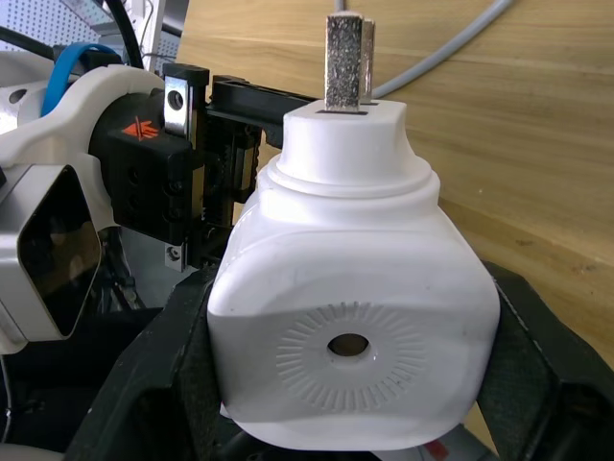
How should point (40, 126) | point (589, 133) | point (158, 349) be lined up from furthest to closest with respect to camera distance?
point (589, 133)
point (40, 126)
point (158, 349)

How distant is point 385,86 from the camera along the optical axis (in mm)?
261

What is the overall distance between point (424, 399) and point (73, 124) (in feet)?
0.393

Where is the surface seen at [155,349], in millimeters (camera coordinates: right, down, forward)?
(-25, 19, 62)

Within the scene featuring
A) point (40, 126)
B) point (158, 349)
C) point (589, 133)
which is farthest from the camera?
point (589, 133)

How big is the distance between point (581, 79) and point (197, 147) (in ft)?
0.634

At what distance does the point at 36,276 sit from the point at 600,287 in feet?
0.740

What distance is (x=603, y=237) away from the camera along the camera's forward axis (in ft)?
0.580

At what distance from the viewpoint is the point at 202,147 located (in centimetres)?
12.6

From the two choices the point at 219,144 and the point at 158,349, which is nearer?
the point at 158,349

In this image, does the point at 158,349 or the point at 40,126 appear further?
the point at 40,126

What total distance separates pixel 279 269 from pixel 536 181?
0.626 ft

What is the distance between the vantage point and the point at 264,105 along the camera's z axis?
0.413 ft

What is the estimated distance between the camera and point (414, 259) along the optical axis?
0.209 ft

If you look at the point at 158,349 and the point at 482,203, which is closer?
the point at 158,349

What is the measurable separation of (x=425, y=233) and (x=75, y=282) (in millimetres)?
103

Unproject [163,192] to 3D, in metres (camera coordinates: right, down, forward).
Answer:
(-0.045, -0.013, 0.117)

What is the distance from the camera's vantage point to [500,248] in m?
0.211

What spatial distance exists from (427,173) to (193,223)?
8.6 cm

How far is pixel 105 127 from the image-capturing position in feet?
0.380

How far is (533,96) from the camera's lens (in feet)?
0.661

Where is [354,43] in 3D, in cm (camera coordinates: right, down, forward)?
(0.9, -3.5, 6.8)

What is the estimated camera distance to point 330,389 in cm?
7.7
